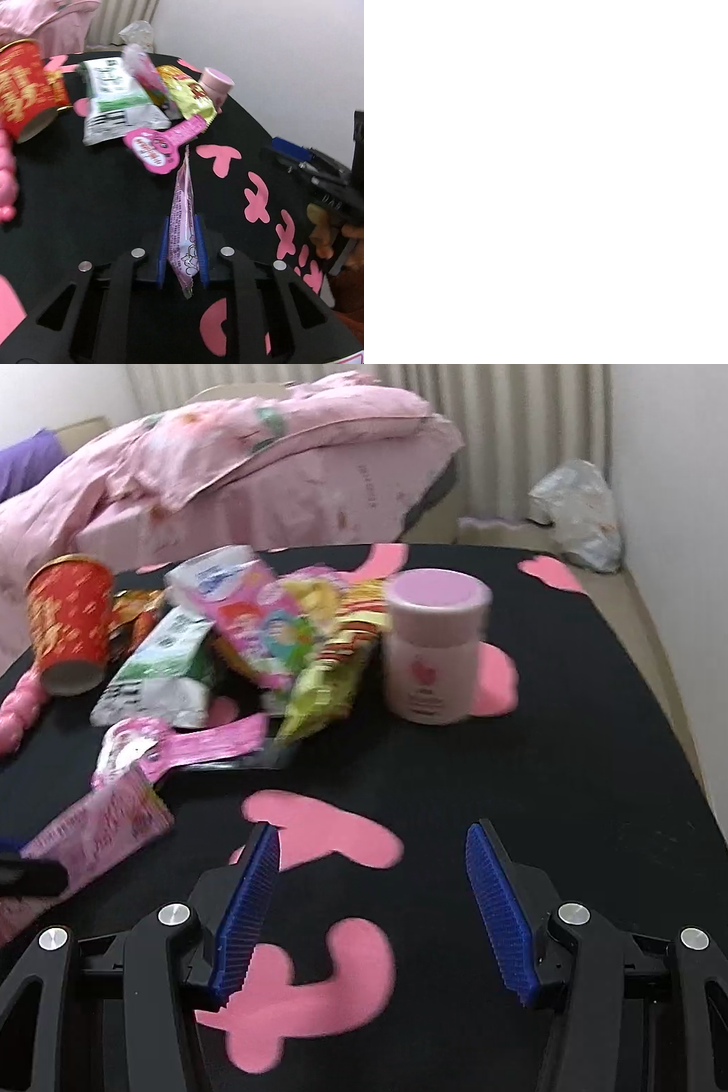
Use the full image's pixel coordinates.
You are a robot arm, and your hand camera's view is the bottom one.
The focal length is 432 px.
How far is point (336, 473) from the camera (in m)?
0.596
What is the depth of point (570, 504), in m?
1.361
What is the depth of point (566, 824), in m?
0.168
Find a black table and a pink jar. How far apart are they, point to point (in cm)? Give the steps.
Black table: at (581, 744), depth ≈ 20.2 cm
Pink jar: at (434, 646), depth ≈ 19.3 cm
Difference across the image ≈ 9.1 cm
Depth difference = 20.2 - 19.3 = 0.9 cm
Total distance = √(difference across the image² + depth difference²) = √(9.1² + 0.9²) = 9.1 cm
